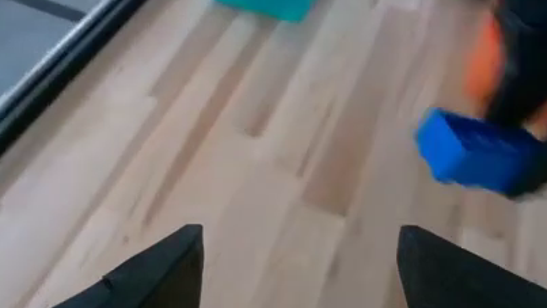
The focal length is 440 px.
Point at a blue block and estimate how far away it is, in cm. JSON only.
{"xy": [475, 152], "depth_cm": 18.3}
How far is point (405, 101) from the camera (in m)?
0.419
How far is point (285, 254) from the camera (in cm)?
32.3
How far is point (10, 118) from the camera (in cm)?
36.1
